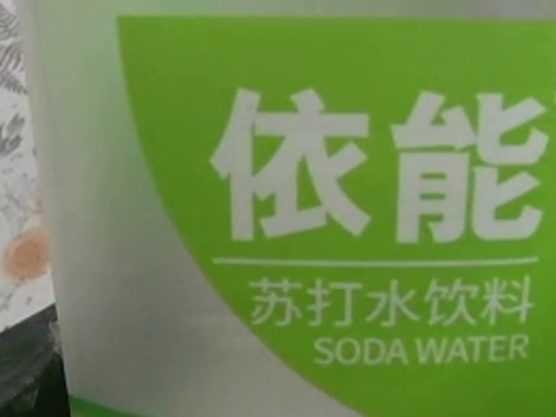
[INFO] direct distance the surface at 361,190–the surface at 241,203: 9 mm.
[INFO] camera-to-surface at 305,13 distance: 60 mm.
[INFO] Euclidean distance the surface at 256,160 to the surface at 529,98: 21 mm.
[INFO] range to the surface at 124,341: 73 mm.
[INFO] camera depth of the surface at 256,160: 63 mm.
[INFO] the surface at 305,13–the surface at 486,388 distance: 35 mm.
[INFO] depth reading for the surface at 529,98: 62 mm.
